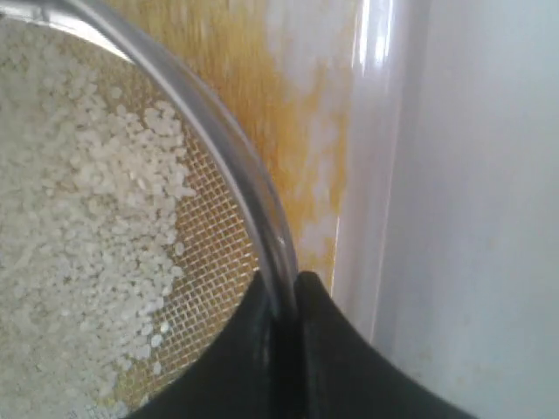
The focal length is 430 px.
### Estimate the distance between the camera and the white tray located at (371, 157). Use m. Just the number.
0.161

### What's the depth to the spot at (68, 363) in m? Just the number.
0.154

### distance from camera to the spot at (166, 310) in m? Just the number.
0.151

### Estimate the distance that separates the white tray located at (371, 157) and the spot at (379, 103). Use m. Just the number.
0.020

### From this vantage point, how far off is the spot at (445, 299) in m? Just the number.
0.165

